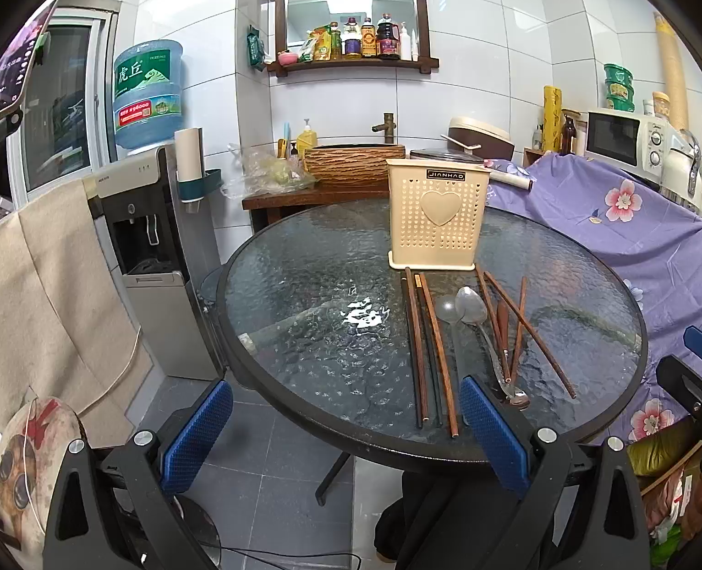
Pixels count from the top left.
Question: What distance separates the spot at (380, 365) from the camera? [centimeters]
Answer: 25.7

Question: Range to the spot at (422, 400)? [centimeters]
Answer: 21.1

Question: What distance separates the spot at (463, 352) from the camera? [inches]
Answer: 10.3

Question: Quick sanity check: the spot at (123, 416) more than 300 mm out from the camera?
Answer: Yep

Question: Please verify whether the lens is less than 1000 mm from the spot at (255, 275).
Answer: Yep

